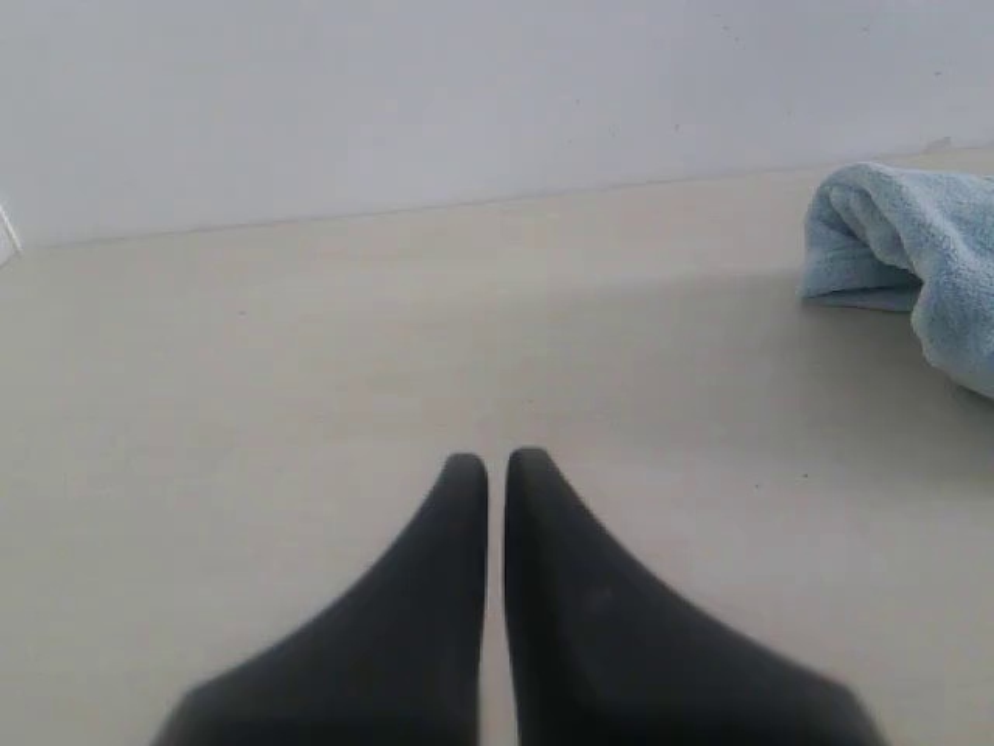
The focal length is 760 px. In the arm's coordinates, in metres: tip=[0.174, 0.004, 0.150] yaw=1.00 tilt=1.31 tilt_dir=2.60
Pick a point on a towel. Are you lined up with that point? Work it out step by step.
Towel: pixel (917, 257)
Spot straight below the gripper: below the image
Offset right in the image ≈ 0.192 m
Offset up in the image ≈ 0.246 m
Image right, in the arm's axes = (cos(yaw), sin(yaw)) = (cos(1.00), sin(1.00)) = (0.540, 0.841)
Image up, in the arm's axes = (-sin(yaw), cos(yaw)) = (-0.841, 0.540)
Move = offset right × image right + offset up × image up = 0.192 × (0.540, 0.841) + 0.246 × (-0.841, 0.540) = (-0.103, 0.294) m
New position = tip + move = (0.174, 0.004) + (-0.103, 0.294) = (0.071, 0.298) m
Distance to move = √((-0.103)² + 0.294²) = 0.312 m
Lined up (within 0.02 m)? 0.312 ≥ 0.02, so no
